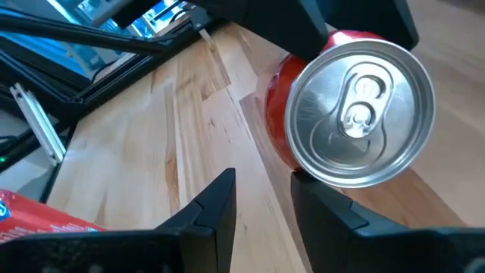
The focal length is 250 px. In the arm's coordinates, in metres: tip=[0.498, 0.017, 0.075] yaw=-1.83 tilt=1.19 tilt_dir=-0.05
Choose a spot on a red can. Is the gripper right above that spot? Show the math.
Red can: pixel (292, 67)
Going straight down, the gripper lands at: (318, 240)
Gap right in the picture: about 0.026 m (measured parallel to the ground, though from here the point appears left of the landing spot)
Gap up in the picture: about 0.021 m
Picture right, in the arm's axes = (cos(yaw), sin(yaw)) = (cos(-1.83), sin(-1.83)) = (-0.256, -0.967)
Picture up, in the arm's axes = (-sin(yaw), cos(yaw)) = (0.967, -0.256)
Move = gap right * picture right + gap up * picture up = 0.026 * (-0.256, -0.967) + 0.021 * (0.967, -0.256) = (0.014, -0.031) m
New position = tip + move = (0.498, 0.017) + (0.014, -0.031) = (0.512, -0.014) m
Distance to move = sqrt(0.014^2 + (-0.031)^2) = 0.034 m
Lined up (within 0.02 m)? 0.034 >= 0.02, so no
